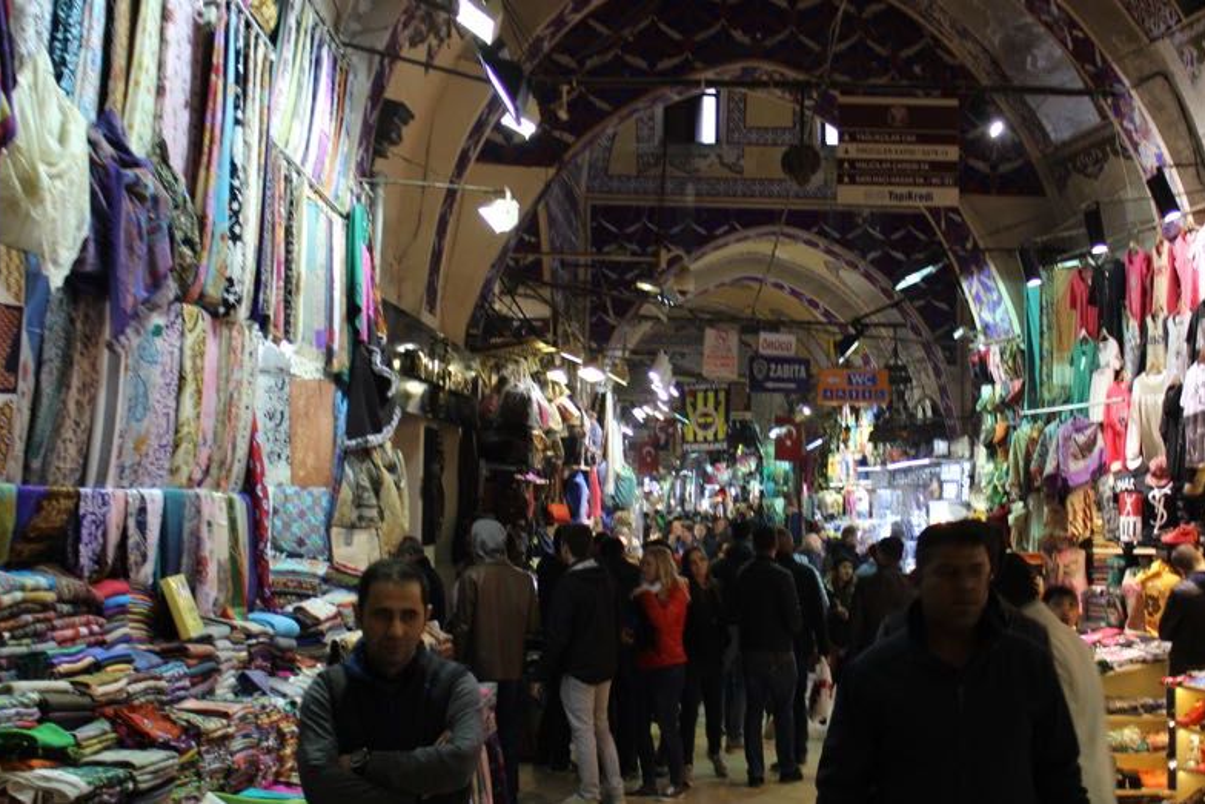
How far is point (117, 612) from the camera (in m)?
3.92
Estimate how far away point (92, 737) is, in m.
3.19
